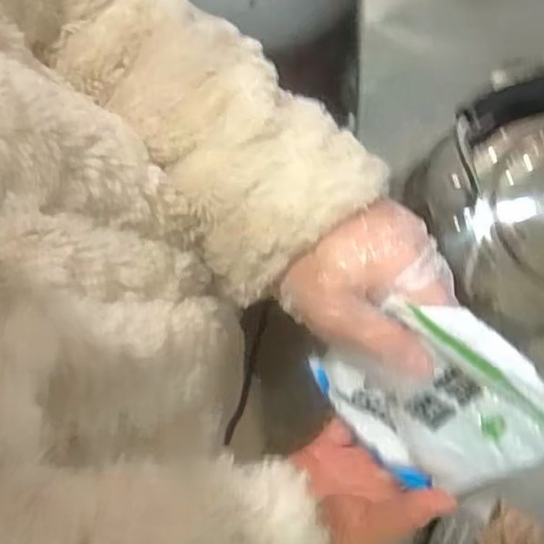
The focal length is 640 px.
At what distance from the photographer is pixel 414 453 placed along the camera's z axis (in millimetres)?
387

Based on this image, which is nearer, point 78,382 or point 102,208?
point 78,382

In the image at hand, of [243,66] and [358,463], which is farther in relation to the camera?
[358,463]

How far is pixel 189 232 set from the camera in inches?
12.63

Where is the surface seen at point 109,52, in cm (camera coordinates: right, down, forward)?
(-8.4, -11.4, 32.0)

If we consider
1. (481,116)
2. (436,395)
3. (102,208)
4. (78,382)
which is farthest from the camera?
(481,116)

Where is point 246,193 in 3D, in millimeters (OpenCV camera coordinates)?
(-12, -38, 302)

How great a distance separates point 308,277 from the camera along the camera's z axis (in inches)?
12.29

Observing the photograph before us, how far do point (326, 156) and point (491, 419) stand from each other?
0.515 feet

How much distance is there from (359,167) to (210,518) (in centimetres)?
18.7

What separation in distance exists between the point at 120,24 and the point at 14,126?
0.431 feet

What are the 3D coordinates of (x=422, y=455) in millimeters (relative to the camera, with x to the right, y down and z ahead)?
(85, 102, 384)

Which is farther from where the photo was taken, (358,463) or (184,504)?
(358,463)

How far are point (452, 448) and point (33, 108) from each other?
276 mm

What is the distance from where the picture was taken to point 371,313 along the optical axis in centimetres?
31.5

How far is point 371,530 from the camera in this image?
0.374 metres

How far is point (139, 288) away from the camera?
0.882 feet

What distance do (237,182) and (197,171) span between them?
21 mm

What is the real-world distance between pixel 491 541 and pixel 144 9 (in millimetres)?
510

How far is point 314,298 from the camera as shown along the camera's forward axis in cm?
31.4

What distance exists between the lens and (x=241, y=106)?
31.3cm

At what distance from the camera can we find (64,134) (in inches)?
9.10

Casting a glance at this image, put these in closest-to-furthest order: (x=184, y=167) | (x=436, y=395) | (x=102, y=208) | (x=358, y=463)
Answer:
(x=102, y=208) < (x=184, y=167) < (x=436, y=395) < (x=358, y=463)
